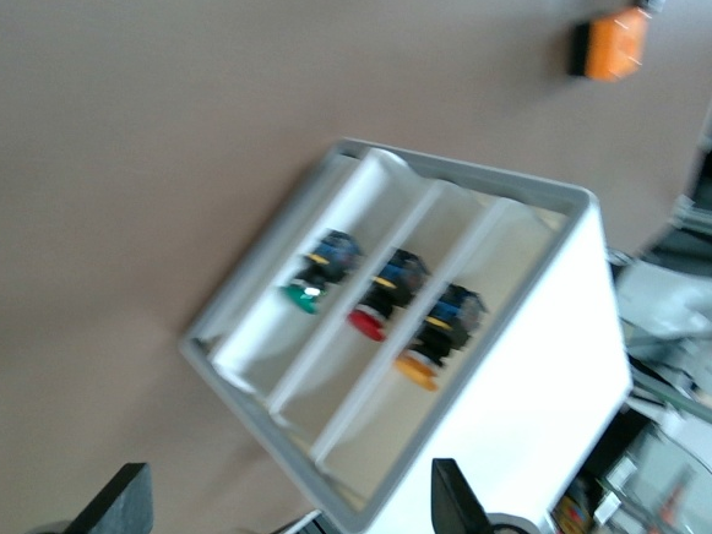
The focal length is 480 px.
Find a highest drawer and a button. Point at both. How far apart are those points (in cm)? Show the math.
Highest drawer: at (487, 256), depth ~ 37.6 cm
Button: at (420, 368), depth ~ 35.2 cm
Offset across the image ~ 10.2 cm
Depth offset = 37.6 - 35.2 = 2.4 cm
Distance = sqrt(offset across the image**2 + depth offset**2) = sqrt(10.2**2 + 2.4**2) = 10.5 cm
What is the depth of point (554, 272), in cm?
31.3
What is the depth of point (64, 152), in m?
0.372
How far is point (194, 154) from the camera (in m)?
0.435
